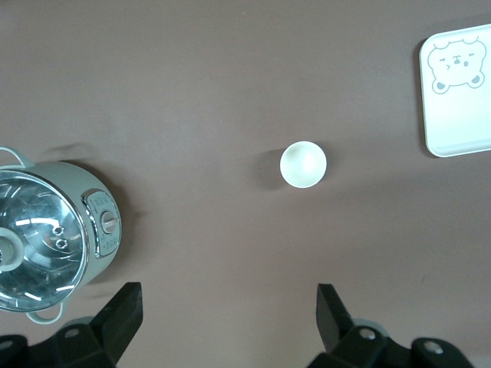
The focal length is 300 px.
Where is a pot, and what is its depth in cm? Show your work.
Pixel: (60, 218)
Edge pixels: (60, 162), (60, 317)
Size in the image = 317 - 162 = 155 px
True size ≈ 28.1 cm
Depth = focal length × true size / size in the image = 300 × 28.1 / 155 = 54.4 cm
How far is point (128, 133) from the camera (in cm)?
57.8
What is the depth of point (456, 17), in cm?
52.7
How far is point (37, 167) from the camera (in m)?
0.51
